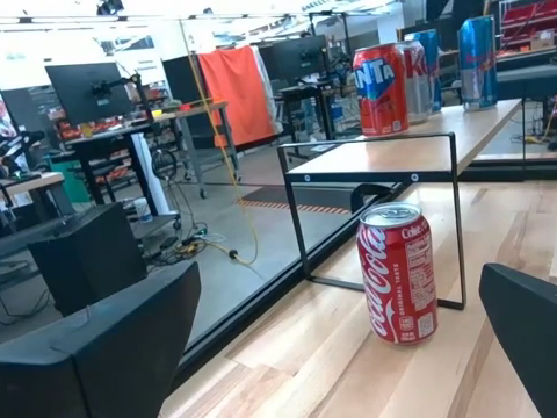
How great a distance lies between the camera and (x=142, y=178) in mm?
3728

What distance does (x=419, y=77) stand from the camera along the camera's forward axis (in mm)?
554

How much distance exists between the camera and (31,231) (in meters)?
2.457

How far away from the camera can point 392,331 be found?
33.3 cm

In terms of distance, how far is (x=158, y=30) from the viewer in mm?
4712

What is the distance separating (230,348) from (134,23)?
5117 millimetres

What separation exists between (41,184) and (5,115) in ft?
6.467

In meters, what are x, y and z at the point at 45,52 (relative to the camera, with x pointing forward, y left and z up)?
(4.263, 2.513, 1.693)

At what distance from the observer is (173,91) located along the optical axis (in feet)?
16.171

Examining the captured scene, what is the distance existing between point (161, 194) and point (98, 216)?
1.496 meters

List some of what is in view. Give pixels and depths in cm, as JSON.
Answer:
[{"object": "red Coke can", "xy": [399, 272], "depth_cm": 30.8}]

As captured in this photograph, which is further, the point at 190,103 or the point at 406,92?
the point at 190,103

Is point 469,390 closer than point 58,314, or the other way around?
point 469,390

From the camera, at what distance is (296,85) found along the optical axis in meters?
4.753

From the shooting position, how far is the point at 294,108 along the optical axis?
5.071 metres

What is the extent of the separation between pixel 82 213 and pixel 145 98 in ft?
3.845

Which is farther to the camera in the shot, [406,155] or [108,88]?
[108,88]

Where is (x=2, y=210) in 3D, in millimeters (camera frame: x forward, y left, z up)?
(2745, 1909, -13)
